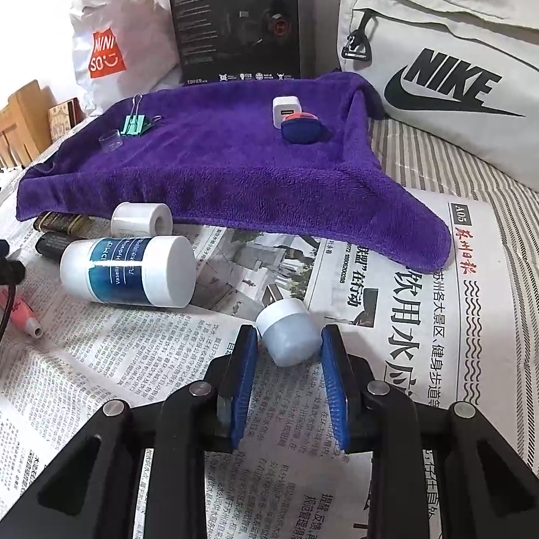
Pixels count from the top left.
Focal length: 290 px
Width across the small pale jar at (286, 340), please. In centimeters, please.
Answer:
Looks like 2.3 centimeters.
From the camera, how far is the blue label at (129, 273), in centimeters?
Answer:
Maybe 11.9 centimeters.
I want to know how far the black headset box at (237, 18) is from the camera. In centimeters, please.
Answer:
The camera is 30.3 centimeters from the black headset box at (237, 18).
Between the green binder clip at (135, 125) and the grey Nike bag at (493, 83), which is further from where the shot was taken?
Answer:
It would be the green binder clip.
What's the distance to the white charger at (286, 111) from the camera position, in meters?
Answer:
0.248 meters, roughly.
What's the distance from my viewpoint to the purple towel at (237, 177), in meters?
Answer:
Around 0.153 meters.
